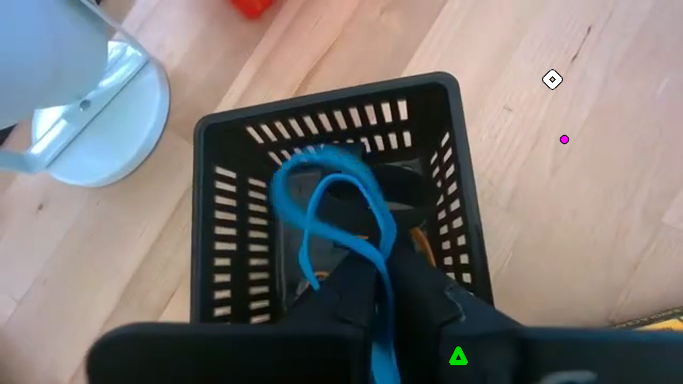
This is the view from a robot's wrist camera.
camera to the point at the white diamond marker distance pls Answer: 17.4 centimeters
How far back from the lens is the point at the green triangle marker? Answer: 5.2 centimeters
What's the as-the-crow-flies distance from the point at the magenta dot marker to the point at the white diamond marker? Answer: 3.2 centimeters
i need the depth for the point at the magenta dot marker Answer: 16.7 centimeters
